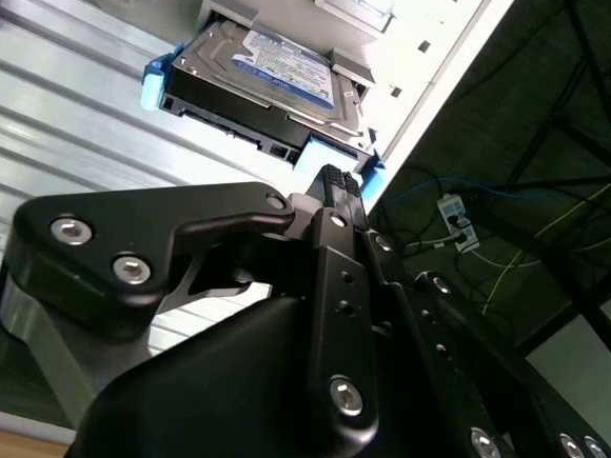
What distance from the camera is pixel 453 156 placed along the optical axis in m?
1.272

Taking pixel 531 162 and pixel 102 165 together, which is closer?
pixel 102 165

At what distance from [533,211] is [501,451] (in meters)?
1.487

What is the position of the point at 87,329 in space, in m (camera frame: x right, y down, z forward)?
(-0.037, 0.017, 0.070)

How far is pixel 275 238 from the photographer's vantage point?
113 millimetres

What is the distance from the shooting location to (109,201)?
0.271 feet

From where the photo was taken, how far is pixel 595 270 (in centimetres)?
149.3

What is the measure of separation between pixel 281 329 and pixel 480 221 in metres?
1.409

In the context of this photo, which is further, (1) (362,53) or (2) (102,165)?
(2) (102,165)

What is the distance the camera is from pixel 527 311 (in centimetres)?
161.7

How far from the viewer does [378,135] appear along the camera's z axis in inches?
14.15

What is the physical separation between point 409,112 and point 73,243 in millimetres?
322

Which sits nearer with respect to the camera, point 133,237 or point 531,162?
point 133,237

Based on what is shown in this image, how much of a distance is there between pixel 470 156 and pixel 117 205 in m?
1.324

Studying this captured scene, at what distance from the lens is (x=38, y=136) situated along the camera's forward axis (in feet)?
1.186

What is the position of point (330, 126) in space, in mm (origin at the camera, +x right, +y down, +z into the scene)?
(12, -50, 203)

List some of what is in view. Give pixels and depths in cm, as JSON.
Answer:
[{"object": "disk", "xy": [280, 72], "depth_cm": 23.2}]

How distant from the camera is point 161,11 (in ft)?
0.983
